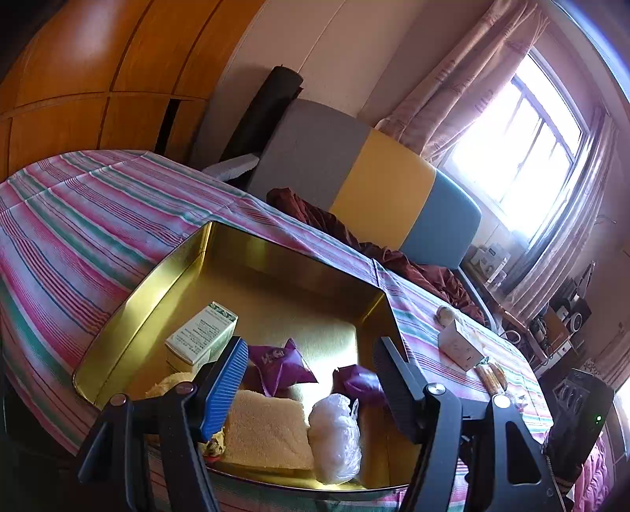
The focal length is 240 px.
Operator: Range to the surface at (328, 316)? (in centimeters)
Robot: 33.0 centimeters
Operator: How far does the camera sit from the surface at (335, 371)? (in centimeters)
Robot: 25.0 centimeters
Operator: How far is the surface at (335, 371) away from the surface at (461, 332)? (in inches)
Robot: 11.2 inches
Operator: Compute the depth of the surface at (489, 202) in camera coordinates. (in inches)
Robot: 48.5 inches
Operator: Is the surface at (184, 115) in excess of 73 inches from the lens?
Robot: no
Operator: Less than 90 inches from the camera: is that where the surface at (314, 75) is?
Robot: yes
